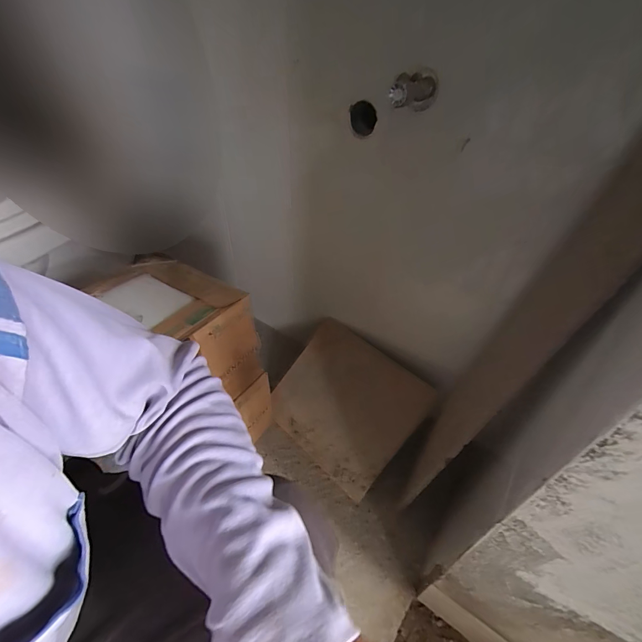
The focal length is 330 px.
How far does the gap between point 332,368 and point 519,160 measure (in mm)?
614

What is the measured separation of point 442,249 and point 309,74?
0.512 meters

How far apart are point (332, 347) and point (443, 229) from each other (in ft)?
1.170

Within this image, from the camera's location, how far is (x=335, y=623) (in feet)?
0.543

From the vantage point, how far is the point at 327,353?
0.726m

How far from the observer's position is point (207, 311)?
1.515ft

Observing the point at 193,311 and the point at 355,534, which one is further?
the point at 355,534

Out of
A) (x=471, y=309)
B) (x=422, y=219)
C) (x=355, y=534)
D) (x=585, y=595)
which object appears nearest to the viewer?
(x=585, y=595)

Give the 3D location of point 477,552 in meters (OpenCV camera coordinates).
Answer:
(0.151, 0.224, 0.324)

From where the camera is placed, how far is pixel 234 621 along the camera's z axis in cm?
15.7

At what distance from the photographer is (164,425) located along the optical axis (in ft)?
0.811

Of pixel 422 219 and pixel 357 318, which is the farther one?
pixel 357 318

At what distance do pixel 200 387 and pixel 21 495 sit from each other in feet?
0.406

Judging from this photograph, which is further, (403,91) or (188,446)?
(403,91)

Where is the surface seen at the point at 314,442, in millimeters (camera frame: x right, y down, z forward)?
(-13, 241, 663)

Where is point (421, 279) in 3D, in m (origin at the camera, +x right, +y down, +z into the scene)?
(0.257, -0.105, 0.856)

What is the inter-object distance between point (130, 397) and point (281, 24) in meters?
0.292

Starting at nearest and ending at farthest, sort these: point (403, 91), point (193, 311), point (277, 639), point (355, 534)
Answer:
point (277, 639), point (403, 91), point (193, 311), point (355, 534)

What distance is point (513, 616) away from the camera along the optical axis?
34.7 centimetres

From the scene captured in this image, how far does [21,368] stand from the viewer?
0.153 metres

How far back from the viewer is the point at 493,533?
292mm

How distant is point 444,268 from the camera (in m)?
0.832
